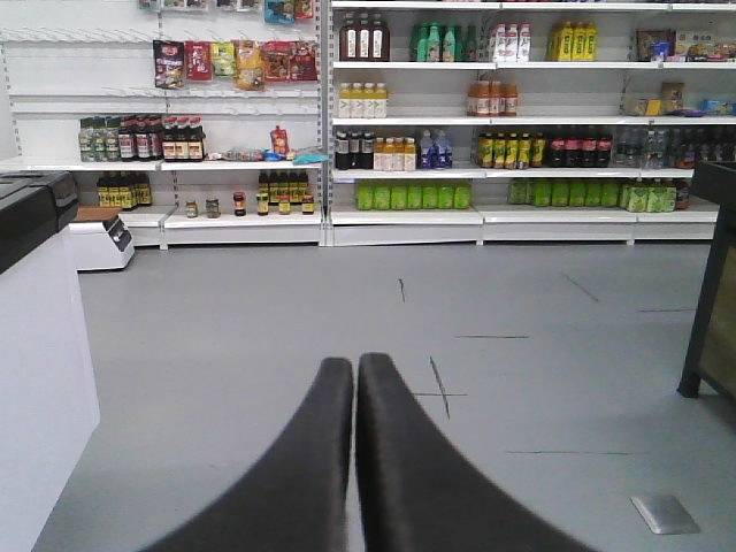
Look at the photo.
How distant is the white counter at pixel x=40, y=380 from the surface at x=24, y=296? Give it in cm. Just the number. 14.0
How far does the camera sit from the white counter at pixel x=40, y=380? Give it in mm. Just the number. 877
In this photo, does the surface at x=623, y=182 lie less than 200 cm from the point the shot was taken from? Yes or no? no
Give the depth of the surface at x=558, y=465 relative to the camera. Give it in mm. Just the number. 1506
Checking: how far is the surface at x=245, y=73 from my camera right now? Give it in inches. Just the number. 127.4
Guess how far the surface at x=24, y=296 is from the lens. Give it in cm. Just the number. 83.2
